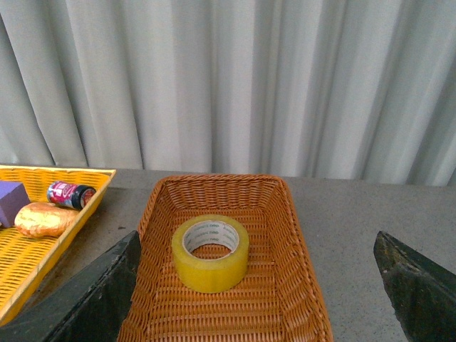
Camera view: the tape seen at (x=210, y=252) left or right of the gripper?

left

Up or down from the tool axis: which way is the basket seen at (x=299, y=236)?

down

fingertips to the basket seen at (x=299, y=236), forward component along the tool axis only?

23.1 cm

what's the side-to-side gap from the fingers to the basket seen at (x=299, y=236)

9.3 cm to the right

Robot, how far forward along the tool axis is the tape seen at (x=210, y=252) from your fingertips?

25.6 cm

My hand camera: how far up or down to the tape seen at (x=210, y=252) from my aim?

26.7 cm down

